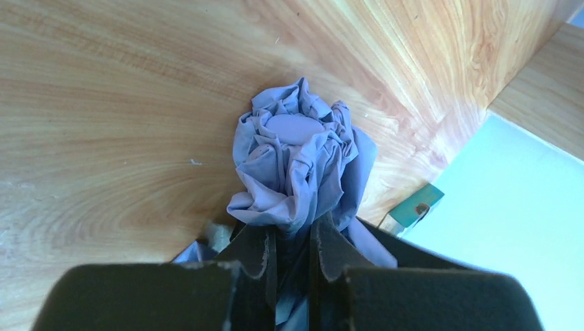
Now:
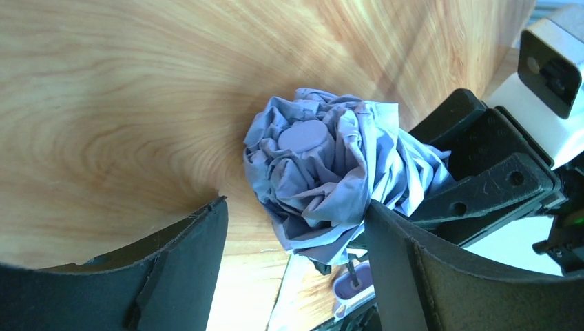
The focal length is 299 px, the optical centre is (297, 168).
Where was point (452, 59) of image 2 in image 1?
[480, 45]
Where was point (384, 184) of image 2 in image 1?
moved
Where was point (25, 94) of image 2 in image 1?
out of view
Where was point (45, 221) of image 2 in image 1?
out of view
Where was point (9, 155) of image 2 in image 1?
out of view
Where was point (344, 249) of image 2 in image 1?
moved
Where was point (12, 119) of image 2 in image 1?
out of view
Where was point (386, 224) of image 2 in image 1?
on the gripper
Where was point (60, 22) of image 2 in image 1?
out of view
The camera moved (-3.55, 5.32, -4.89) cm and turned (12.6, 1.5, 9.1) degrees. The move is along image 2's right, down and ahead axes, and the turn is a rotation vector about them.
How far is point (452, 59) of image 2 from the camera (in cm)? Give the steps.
In image 1: (480, 45)
Lens distortion: small
Corrected for the turn = (480, 45) rotated by (-12.6, -1.5, -9.1) degrees = (442, 94)
Parallax in y = 94 − 59 = 35 px
Pixels from centre = 94 − 168 = -74 px
Depth = (focal length × move down − pixels from centre × move ahead) / parallax = (299 × 5.32 − (-74) × (-4.89)) / 35 = (1590.68 − 361.86) / 35 = 1228.82 / 35 = 35.1 cm
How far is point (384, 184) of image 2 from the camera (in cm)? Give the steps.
In image 1: it moved, so can't triangulate
Depth by eye ≈ 14.2 cm
